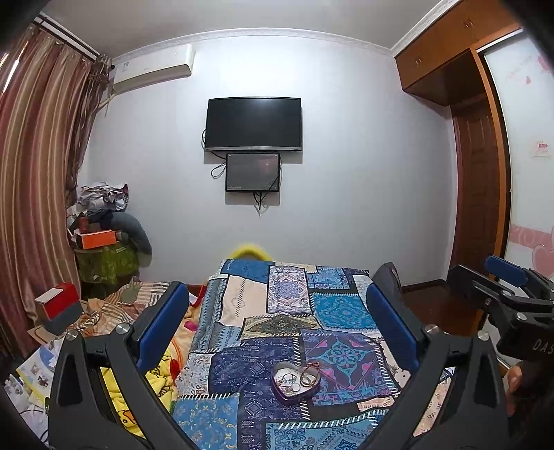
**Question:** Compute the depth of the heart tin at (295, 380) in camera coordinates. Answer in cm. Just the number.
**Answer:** 34

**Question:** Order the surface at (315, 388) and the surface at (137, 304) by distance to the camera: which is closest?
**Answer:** surface at (315, 388)

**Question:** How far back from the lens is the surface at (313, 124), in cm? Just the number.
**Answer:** 155

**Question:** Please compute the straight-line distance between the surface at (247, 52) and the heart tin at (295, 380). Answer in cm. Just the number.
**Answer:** 215

